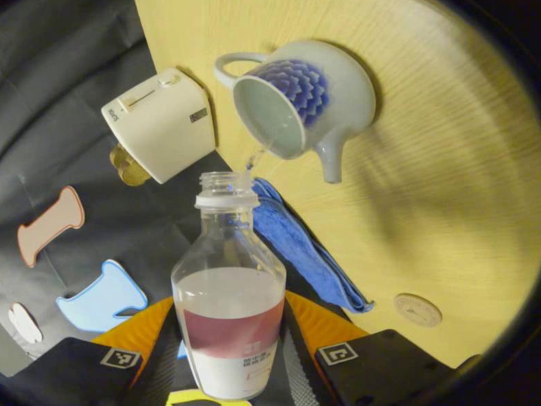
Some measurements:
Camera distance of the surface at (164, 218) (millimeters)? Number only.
453
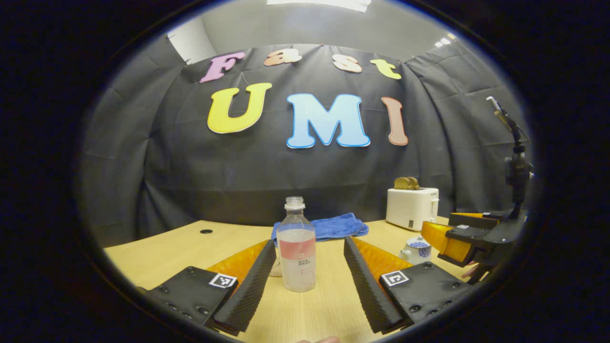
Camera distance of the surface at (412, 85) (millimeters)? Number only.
703
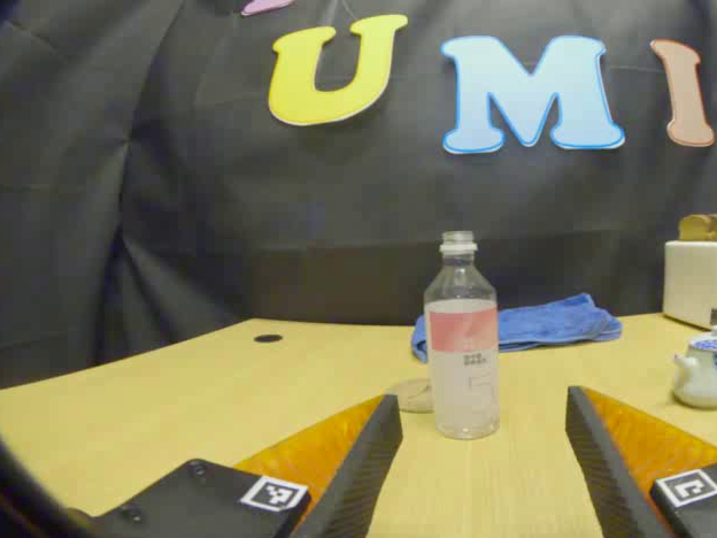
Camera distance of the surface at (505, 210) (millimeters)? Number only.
643
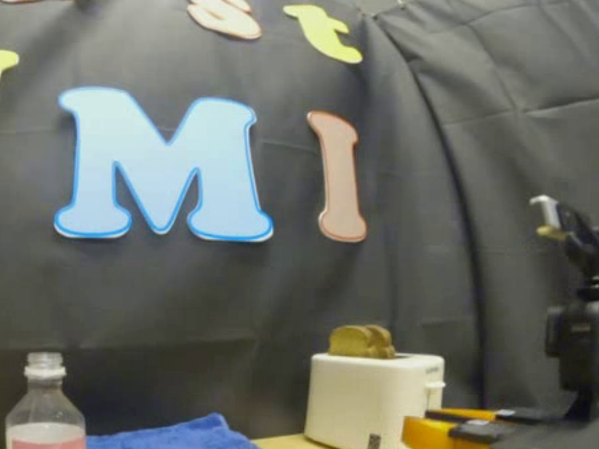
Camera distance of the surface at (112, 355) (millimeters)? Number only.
550
